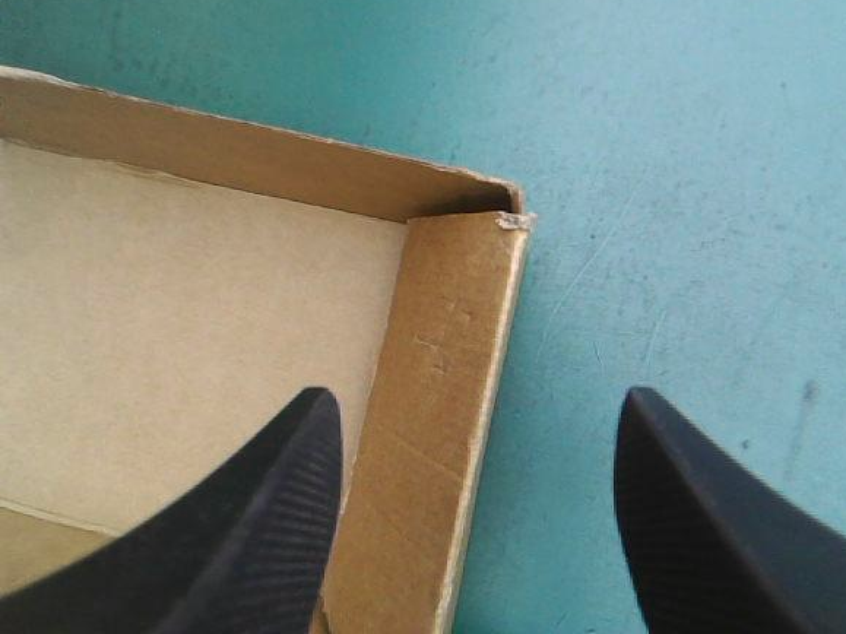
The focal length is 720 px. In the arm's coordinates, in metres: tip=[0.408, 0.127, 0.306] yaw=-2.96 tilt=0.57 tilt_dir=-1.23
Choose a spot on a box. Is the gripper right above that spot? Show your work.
Box: at (202, 268)
Going straight down, the gripper lands at: (512, 413)
Gap right in the image ≈ -0.154 m
Gap up in the image ≈ 0.067 m
Image right, in the arm's axes = (cos(yaw), sin(yaw)) = (cos(-2.96), sin(-2.96)) = (-0.984, -0.181)
Image up, in the arm's axes = (-sin(yaw), cos(yaw)) = (0.181, -0.984)
Move = gap right × image right + gap up × image up = -0.154 × (-0.984, -0.181) + 0.067 × (0.181, -0.984) = (0.164, -0.038) m
Target = tip + move = (0.408, 0.127) + (0.164, -0.038) = (0.572, 0.089) m
Distance to move = √(0.164² + (-0.038)²) = 0.168 m
Lined up (within 0.02 m)? 0.168 ≥ 0.02, so no
